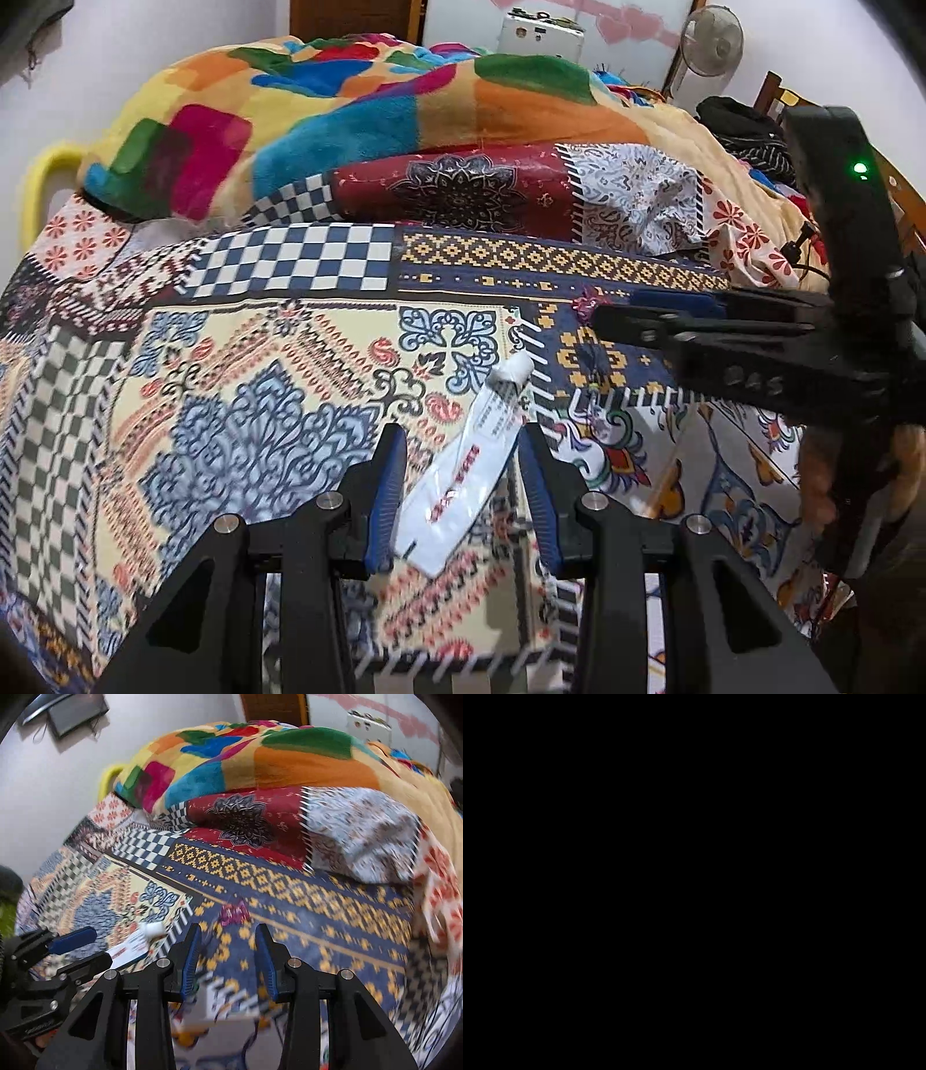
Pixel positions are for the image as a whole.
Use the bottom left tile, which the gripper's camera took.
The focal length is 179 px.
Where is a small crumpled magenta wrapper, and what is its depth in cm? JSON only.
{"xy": [233, 914], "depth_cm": 15.6}
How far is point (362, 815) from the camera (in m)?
0.153
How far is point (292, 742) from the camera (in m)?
0.200
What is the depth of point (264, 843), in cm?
24.3
